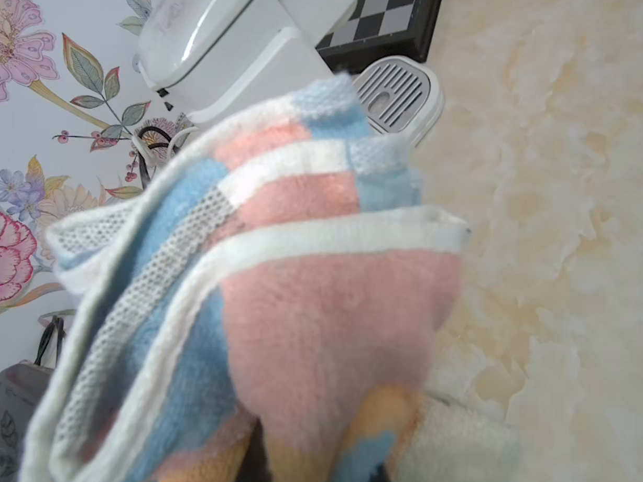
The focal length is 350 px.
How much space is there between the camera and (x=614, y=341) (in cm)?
24.6

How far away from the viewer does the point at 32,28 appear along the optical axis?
0.465m

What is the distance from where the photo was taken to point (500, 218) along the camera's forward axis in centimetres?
30.8

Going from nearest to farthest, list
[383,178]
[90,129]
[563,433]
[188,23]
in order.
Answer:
[383,178], [188,23], [563,433], [90,129]

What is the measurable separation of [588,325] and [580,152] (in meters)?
0.132

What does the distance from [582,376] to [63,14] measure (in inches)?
28.15

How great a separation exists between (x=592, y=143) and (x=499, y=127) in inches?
2.95

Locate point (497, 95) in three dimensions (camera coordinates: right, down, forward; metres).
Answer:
(0.174, -0.136, 0.346)

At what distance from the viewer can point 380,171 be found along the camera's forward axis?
6.8 centimetres

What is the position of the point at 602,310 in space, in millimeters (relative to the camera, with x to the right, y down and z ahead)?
(196, 45, 255)

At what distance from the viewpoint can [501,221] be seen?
0.307 metres

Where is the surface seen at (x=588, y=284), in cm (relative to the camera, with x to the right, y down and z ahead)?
(19.4, 2.8, 26.3)

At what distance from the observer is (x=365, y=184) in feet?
0.223

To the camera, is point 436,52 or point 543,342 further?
point 436,52

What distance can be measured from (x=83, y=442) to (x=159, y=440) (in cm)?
2.0

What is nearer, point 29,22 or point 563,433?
point 563,433

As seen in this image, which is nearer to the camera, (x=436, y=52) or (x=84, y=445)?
(x=84, y=445)

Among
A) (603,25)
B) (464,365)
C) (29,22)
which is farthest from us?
(29,22)

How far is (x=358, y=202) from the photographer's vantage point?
0.221 feet

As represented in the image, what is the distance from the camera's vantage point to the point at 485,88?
14.01 inches

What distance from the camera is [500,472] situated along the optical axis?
90mm

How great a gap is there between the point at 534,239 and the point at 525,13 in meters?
0.235
